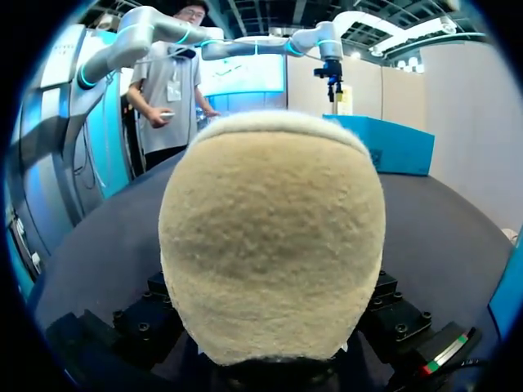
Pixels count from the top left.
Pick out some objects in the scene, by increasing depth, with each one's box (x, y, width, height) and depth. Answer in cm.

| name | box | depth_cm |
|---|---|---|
| blue box | [323, 114, 112, 62] | 35.9 |
| display screen | [199, 54, 85, 42] | 146.4 |

